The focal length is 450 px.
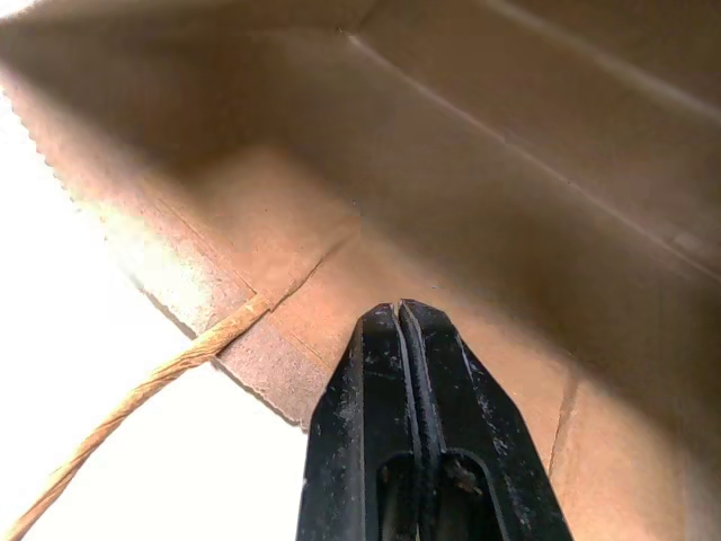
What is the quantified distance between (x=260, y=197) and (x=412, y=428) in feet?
0.280

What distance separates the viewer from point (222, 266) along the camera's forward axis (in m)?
0.103

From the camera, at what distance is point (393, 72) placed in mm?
200

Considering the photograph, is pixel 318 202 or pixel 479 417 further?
pixel 318 202

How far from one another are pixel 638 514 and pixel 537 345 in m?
0.045

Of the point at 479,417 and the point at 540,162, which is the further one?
the point at 540,162

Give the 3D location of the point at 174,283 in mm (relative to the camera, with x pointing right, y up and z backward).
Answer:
(-39, -3, -97)

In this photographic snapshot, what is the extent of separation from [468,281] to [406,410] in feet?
0.257

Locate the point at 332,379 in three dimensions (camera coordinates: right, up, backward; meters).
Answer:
(-0.004, -0.018, -0.074)

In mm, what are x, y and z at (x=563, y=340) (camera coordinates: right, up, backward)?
(61, -20, -128)

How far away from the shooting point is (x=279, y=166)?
140 millimetres

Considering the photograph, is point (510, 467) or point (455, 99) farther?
point (455, 99)

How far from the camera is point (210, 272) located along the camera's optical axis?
0.332 feet

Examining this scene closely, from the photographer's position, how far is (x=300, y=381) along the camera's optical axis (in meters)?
0.093

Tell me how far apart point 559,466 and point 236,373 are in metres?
0.074

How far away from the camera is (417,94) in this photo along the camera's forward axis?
0.196 m

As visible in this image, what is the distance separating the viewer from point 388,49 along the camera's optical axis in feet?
0.654

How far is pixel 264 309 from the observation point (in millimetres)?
100

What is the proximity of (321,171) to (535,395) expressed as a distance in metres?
0.092

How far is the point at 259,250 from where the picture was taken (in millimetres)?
113

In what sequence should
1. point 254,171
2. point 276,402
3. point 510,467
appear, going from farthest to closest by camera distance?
point 254,171, point 276,402, point 510,467

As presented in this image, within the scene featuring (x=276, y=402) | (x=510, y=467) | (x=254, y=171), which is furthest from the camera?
(x=254, y=171)
